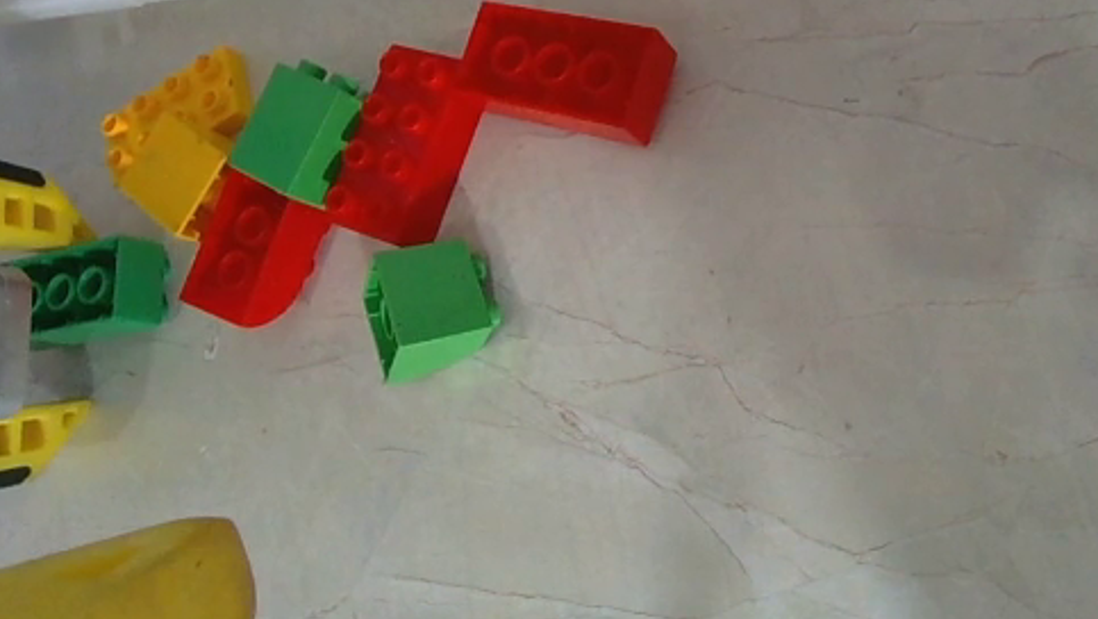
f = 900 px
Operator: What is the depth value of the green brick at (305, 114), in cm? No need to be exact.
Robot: 29
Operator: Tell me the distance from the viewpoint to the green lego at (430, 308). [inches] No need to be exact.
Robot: 10
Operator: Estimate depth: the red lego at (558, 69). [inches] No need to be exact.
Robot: 11
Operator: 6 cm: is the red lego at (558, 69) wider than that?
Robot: no
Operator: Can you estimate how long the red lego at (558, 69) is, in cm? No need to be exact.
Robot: 7
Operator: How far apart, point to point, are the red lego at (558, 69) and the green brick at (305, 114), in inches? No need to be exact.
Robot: 3
